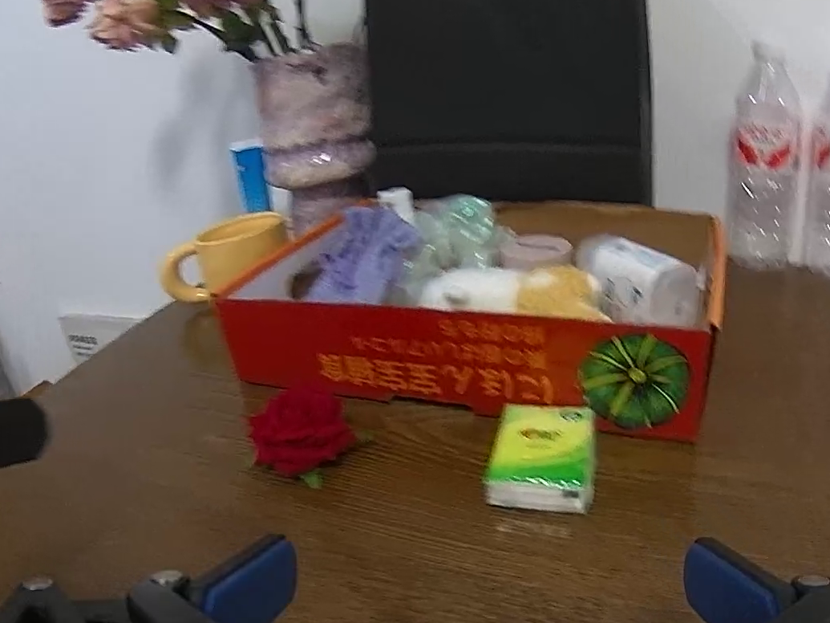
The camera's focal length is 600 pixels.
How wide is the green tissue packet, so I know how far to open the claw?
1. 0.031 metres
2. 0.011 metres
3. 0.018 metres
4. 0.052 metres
4

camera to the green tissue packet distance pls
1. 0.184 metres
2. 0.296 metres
2

